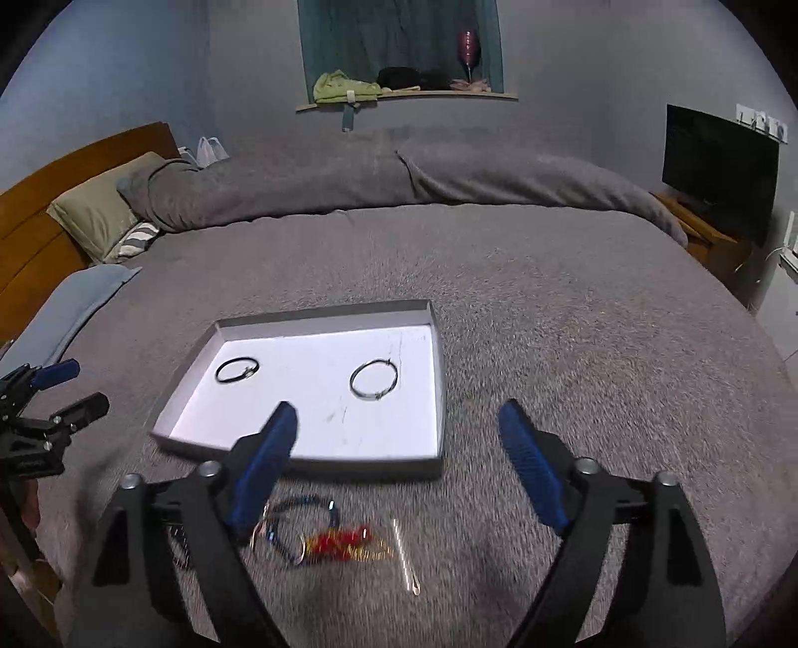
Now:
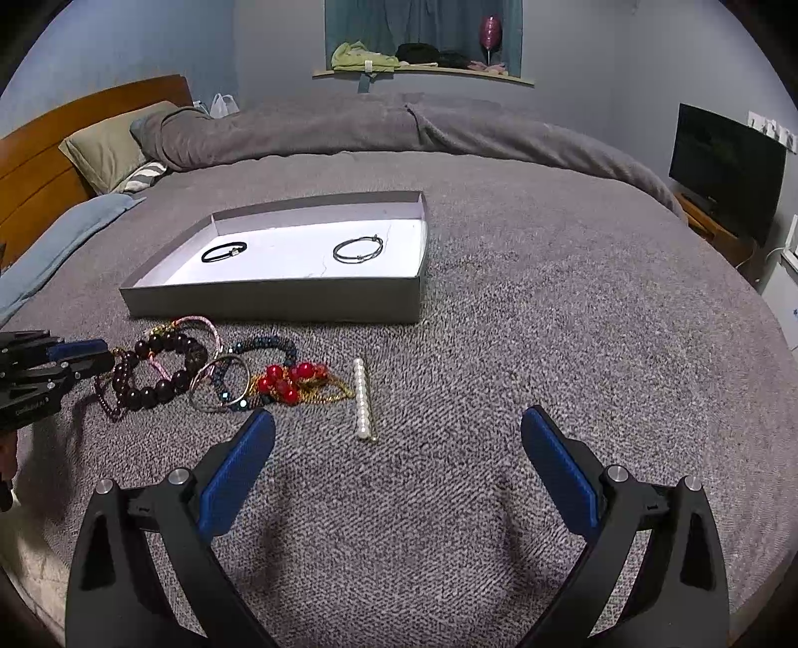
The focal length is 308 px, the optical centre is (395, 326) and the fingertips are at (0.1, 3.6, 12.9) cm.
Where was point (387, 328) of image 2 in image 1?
[414, 484]
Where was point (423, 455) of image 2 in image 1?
[453, 595]
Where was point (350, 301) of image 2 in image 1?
[380, 470]
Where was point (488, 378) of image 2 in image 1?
[502, 529]
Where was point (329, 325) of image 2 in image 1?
[362, 483]
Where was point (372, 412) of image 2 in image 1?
[412, 568]
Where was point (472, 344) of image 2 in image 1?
[488, 493]
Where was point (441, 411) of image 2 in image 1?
[465, 565]
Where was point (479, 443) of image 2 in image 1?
[494, 583]
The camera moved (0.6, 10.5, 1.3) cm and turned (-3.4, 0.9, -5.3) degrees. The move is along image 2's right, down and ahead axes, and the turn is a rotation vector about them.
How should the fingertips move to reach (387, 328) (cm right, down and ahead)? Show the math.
In image 1: (414, 484)
Lens distortion: too large to triangulate
Depth ≈ 20.0 cm
Right of the camera = (x - centre x) × depth / focal length = (387 - 395) × 20.0 / 308 = -0.5 cm
Down from the camera = (y - centre y) × depth / focal length = (328 - 326) × 20.0 / 308 = 0.1 cm
Offset = (right, down, depth) - fingertips = (-0.5, 0.1, 20.0) - (0.1, 3.6, 12.9) = (-0.6, -3.5, 7.1) cm
Would the fingertips close on that exact spot? no
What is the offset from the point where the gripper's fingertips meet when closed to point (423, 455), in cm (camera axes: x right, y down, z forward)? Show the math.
In image 1: (453, 595)
Lens distortion: too large to triangulate
Depth ≈ 13.6 cm
Right of the camera ≈ 1.3 cm
Down from the camera ≈ 6.1 cm
Offset = (right, down, depth) - fingertips = (1.3, 6.1, 13.6) - (0.1, 3.6, 12.9) = (1.2, 2.5, 0.7) cm
Would the fingertips close on that exact spot? no
